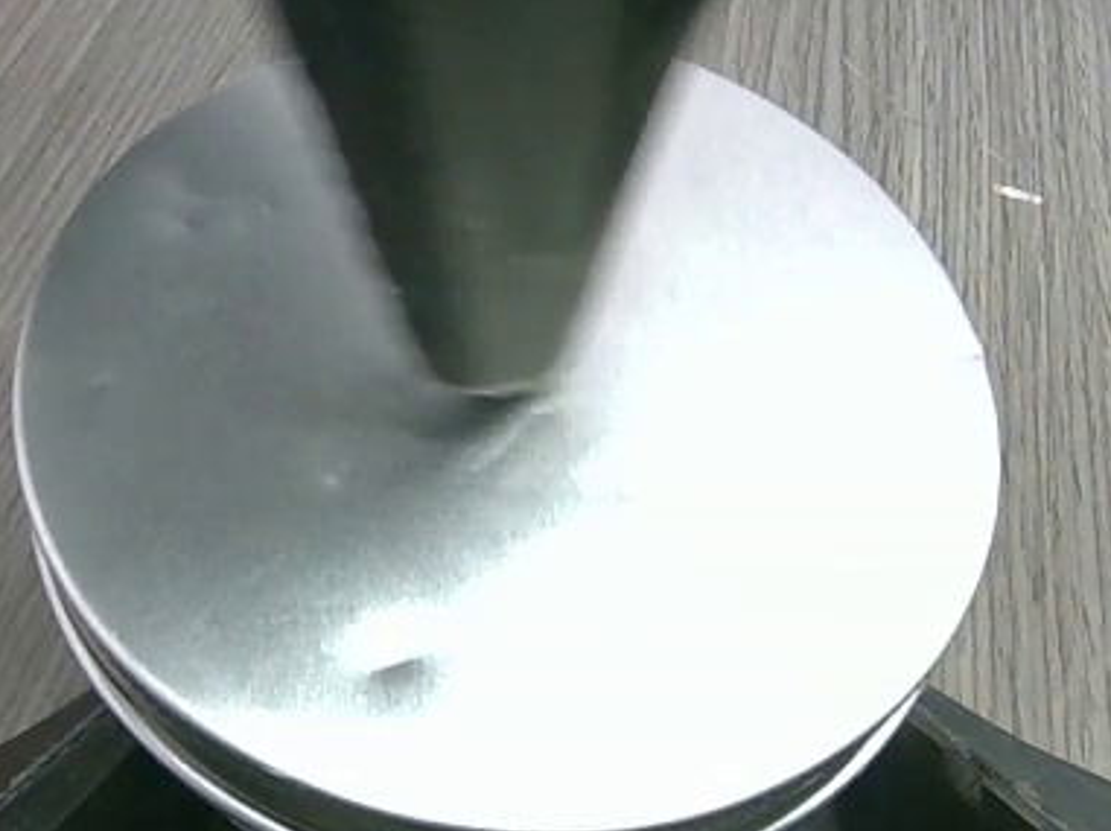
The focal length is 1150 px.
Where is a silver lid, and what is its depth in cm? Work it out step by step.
Position in the image: (575, 625)
Endpoints: (21, 469), (998, 469)
Size in the image = 998 - 21 = 977 px
Real size: about 7.7 cm
Depth = focal length * real size / size in the image = 1150 * 7.7 / 977 = 9.1 cm
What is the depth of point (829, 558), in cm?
8.6
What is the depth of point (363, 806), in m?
0.077
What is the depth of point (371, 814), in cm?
7.7
